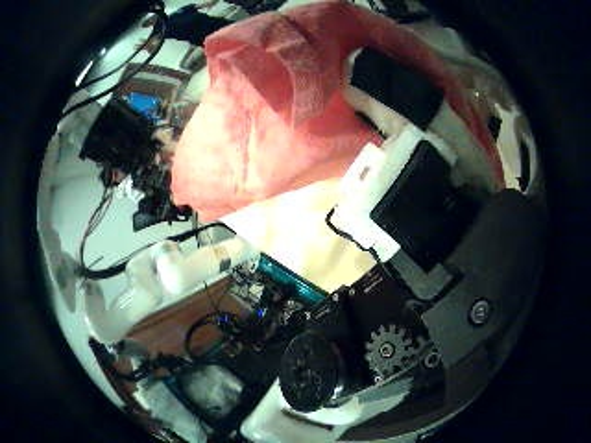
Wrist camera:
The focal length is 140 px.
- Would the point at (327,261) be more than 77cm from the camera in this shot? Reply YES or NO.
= NO
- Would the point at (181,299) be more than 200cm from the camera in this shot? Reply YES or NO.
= NO
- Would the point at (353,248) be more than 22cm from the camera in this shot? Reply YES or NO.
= YES
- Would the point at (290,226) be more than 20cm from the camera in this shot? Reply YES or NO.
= YES
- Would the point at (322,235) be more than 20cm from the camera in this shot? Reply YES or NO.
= YES
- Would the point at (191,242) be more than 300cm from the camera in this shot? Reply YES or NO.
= NO
